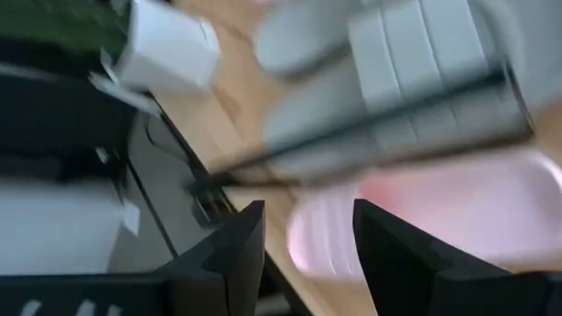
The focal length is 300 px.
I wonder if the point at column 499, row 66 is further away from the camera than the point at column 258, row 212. Yes.
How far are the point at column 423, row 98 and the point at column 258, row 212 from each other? About 5.6 inches apart.
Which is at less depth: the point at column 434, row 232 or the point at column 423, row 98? The point at column 423, row 98 is closer to the camera.
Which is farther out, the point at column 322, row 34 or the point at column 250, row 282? I think the point at column 322, row 34.
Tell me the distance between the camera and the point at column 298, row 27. It's about 11.3 inches away.
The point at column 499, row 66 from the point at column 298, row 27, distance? Roughly 7.0 inches.
